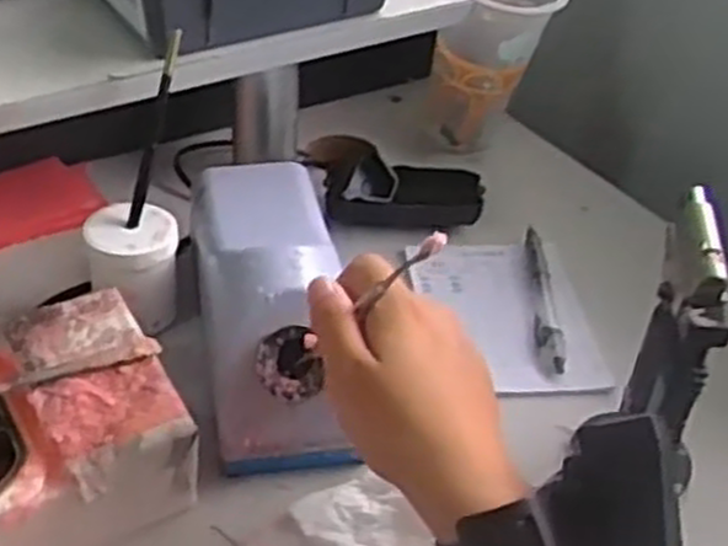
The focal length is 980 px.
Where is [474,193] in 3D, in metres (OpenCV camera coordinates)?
(0.073, -0.053, 0.674)

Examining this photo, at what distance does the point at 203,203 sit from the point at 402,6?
0.600ft

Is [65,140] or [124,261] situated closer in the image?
[124,261]

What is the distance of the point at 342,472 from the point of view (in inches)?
20.44

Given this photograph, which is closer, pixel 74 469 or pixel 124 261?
pixel 74 469

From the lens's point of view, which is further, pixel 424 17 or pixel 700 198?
pixel 424 17

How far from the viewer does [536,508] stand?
14.87 inches

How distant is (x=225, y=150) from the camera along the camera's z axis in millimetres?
739

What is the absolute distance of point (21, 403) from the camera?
1.507 ft

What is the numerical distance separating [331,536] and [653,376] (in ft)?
0.559

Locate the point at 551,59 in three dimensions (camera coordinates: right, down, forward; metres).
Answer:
(0.172, -0.197, 0.940)

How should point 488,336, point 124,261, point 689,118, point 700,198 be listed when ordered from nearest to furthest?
point 700,198
point 124,261
point 488,336
point 689,118

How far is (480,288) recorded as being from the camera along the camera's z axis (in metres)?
0.641

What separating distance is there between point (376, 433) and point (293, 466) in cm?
13.2

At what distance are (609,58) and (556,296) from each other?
1.126 feet

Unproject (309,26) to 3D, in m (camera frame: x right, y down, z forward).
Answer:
(-0.035, -0.152, 0.613)

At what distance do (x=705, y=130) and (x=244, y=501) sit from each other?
0.485m

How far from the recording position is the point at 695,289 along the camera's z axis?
0.433 metres

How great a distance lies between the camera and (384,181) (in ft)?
2.262

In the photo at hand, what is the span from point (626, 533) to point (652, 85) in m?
0.545

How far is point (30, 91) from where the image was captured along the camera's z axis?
542mm

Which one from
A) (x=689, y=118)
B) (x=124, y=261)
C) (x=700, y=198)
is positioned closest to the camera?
(x=700, y=198)

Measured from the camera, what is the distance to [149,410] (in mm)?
462
